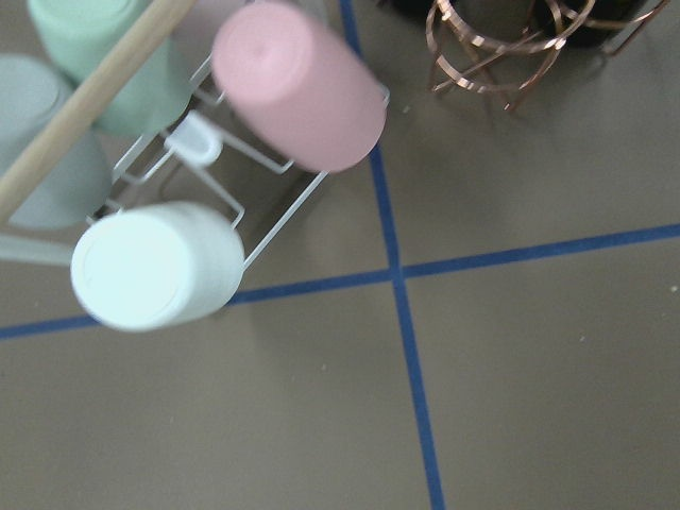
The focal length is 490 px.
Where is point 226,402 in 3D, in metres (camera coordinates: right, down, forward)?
(-0.089, 0.113, 0.386)

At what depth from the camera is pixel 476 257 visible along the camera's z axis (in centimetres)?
37.5

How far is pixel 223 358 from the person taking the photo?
0.387m

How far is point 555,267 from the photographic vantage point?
370 mm

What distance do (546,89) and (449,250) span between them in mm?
142

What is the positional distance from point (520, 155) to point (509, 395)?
0.181 metres

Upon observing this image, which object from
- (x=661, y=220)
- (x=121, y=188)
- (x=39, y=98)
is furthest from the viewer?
(x=121, y=188)

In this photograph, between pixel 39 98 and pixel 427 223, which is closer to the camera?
pixel 39 98

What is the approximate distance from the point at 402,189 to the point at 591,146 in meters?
0.145

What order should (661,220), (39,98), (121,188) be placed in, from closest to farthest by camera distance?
1. (39,98)
2. (661,220)
3. (121,188)

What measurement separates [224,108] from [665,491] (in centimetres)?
44.1

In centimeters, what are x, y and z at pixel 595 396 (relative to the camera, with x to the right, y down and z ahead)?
(18.9, 10.3, 36.6)

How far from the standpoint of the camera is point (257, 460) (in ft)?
1.256

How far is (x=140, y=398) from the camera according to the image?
0.391 metres

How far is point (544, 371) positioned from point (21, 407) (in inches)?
16.26

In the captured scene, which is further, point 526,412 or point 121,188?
point 121,188

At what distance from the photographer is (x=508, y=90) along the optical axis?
14.84 inches

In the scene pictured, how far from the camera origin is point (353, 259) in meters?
0.382

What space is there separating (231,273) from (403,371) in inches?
6.16

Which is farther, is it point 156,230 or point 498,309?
point 498,309

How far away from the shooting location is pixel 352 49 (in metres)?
0.387

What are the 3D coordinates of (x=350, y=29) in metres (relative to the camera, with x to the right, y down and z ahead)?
(0.007, -0.179, 0.387)

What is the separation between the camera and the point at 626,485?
14.26 inches
